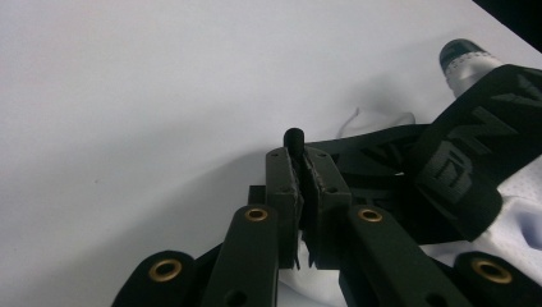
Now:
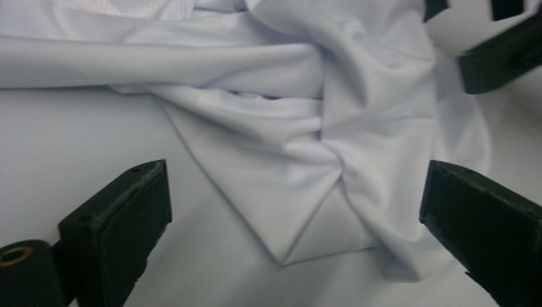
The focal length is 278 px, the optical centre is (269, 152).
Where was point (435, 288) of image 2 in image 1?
out of view
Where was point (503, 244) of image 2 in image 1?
on the gripper
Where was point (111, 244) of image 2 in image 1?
on the gripper
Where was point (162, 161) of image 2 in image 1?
on the gripper
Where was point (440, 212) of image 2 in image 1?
on the gripper
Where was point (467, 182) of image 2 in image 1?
on the gripper
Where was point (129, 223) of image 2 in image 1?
on the gripper
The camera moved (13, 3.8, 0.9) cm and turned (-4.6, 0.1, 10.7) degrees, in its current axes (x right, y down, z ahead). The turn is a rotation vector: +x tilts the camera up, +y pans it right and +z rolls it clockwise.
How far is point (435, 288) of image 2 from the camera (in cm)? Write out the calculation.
Same point in image 1: out of view, so can't triangulate
Estimated depth ≈ 11.8 cm
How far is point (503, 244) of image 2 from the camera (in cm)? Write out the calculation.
Same point in image 1: it moves with the camera, so can't triangulate
Estimated depth ≈ 6.2 cm
